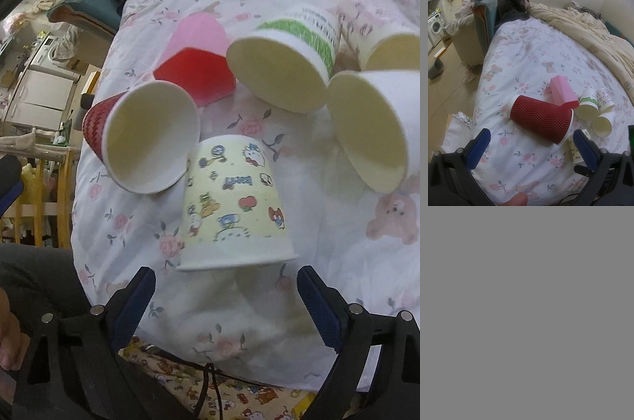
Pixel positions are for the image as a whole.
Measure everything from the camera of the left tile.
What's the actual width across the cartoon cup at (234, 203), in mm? 50 millimeters
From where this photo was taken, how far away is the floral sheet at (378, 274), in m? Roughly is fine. 0.10 meters
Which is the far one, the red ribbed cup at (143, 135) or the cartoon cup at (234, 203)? the red ribbed cup
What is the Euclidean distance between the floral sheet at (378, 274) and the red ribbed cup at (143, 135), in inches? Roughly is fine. 8 inches
